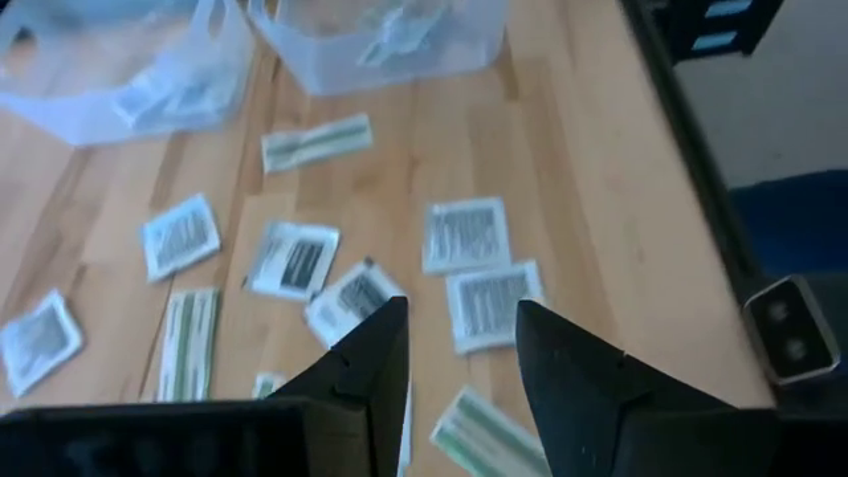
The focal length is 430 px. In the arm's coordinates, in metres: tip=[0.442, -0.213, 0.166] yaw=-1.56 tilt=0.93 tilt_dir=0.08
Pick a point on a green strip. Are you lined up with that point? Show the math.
Green strip: at (467, 406)
Going straight down, the gripper lands at: (475, 422)
Offset right in the image ≈ -0.004 m
Offset up in the image ≈ 0.008 m
Image right, in the arm's axes = (cos(yaw), sin(yaw)) = (cos(-1.56), sin(-1.56)) = (0.011, -1.000)
Image up, in the arm's axes = (-sin(yaw), cos(yaw)) = (1.000, 0.011)
Move = offset right × image right + offset up × image up = -0.004 × (0.011, -1.000) + 0.008 × (1.000, 0.011) = (0.008, 0.004) m
Goal = tip + move = (0.442, -0.213) + (0.008, 0.004) = (0.450, -0.209) m
Length of the move = √(0.008² + 0.004²) = 0.009 m
Lined up (within 0.02 m)? 0.009 < 0.02, so yes
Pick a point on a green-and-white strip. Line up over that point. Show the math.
Green-and-white strip: at (192, 305)
Going straight down, the gripper lands at: (475, 422)
Offset right in the image ≈ -0.188 m
Offset up in the image ≈ 0.080 m
Image right, in the arm's axes = (cos(yaw), sin(yaw)) = (cos(-1.56), sin(-1.56)) = (0.011, -1.000)
Image up, in the arm's axes = (-sin(yaw), cos(yaw)) = (1.000, 0.011)
Move = offset right × image right + offset up × image up = -0.188 × (0.011, -1.000) + 0.080 × (1.000, 0.011) = (0.078, 0.189) m
Goal = tip + move = (0.442, -0.213) + (0.078, 0.189) = (0.520, -0.024) m
Length of the move = √(0.078² + 0.189²) = 0.204 m
Already lined up (within 0.02 m)? 0.204 ≥ 0.02, so no
